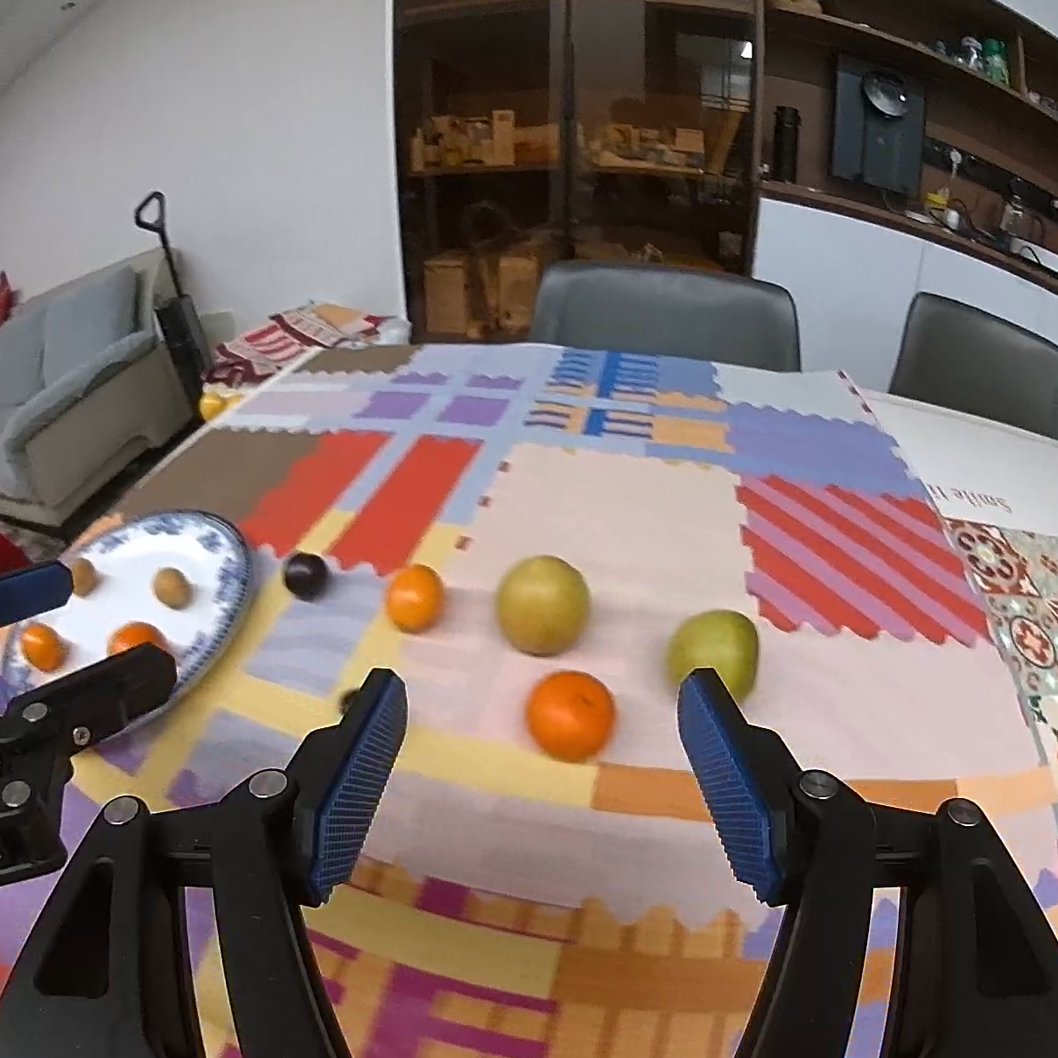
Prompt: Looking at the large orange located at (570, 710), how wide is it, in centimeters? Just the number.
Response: 3.9

